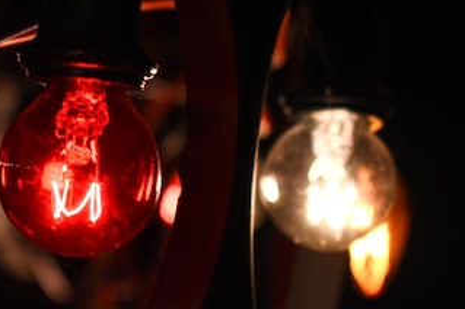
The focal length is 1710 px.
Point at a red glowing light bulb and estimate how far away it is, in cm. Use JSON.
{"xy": [79, 168], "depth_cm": 46.2}
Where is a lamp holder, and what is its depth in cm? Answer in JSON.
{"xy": [92, 0], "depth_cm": 46.5}
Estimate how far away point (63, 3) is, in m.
0.467
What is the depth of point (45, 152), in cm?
46.8
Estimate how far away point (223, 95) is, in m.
0.496
